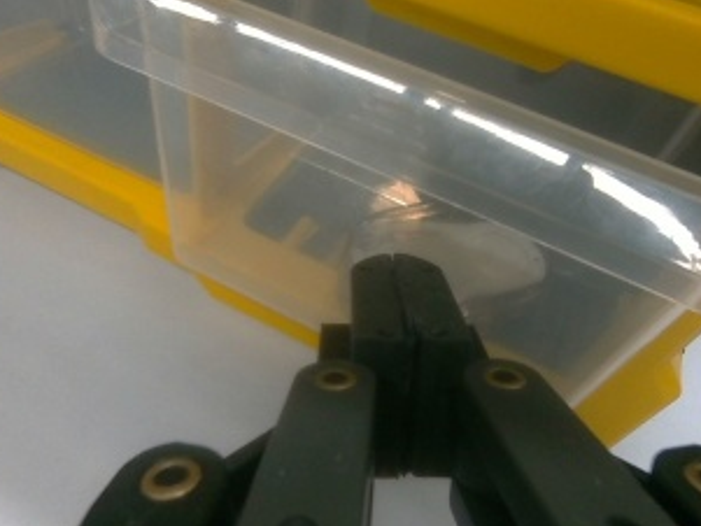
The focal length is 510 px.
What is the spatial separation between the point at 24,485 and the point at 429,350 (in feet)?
0.376

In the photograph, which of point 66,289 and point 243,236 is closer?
point 243,236

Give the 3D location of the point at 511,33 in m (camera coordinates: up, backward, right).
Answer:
(0.039, -0.086, 0.027)

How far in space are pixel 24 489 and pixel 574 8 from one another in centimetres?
15.8

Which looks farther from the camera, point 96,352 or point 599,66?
point 96,352

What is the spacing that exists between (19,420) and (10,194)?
0.093 metres

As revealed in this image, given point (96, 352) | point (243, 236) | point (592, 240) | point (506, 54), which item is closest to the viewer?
point (592, 240)

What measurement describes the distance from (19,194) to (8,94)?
3.7cm

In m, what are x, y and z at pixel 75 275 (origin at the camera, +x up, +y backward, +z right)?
(-0.004, -0.169, -0.092)

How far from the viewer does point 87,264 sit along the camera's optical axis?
172mm

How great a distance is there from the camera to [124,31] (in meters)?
0.074

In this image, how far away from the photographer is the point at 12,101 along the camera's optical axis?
17.3 cm

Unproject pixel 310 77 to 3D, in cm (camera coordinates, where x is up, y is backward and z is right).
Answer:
(2.5, -6.7, -0.5)

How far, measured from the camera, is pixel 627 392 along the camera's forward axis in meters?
0.099

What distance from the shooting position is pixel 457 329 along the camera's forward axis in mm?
76

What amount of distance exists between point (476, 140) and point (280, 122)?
0.028 meters

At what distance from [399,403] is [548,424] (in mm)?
22

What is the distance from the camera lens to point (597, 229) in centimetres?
6.2

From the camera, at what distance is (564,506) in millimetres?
49

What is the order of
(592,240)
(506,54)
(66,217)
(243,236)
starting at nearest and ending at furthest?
(592,240), (506,54), (243,236), (66,217)

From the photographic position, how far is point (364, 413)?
63 mm

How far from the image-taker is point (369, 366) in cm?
7.6
